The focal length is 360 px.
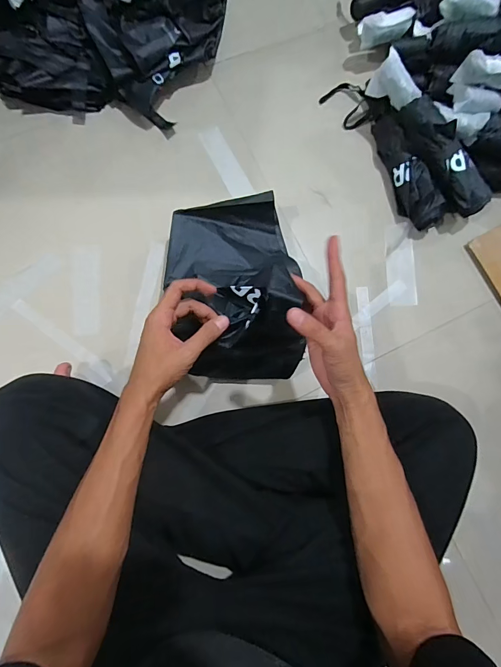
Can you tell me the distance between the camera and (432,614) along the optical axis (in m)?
0.336

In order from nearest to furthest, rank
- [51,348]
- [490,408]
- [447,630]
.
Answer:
[447,630], [51,348], [490,408]

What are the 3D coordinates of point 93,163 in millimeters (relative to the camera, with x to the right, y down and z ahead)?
(-266, -287, 620)

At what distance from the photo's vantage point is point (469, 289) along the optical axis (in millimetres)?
654

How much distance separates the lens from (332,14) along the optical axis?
72.0cm

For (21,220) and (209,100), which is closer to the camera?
(21,220)

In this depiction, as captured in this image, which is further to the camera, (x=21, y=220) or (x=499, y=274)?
(x=499, y=274)

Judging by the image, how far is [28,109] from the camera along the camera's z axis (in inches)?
24.01

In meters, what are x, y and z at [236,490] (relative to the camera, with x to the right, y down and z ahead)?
(-0.018, 0.208, 0.473)

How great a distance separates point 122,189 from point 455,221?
1.916 feet

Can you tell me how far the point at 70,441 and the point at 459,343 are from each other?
619 millimetres

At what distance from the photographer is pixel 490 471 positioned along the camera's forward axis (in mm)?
610

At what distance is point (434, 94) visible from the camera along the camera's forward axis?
64.5 cm

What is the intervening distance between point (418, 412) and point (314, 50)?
2.204ft

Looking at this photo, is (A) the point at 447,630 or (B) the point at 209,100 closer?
(A) the point at 447,630

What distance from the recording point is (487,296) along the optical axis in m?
0.657

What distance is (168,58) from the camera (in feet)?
1.977

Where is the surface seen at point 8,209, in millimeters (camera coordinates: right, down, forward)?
(-392, -199, 583)

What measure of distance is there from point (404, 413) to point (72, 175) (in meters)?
0.630

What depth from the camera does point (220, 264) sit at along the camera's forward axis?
55.5 cm

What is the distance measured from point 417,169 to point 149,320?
509mm

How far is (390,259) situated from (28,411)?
0.586 m

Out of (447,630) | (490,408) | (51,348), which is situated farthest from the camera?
(490,408)
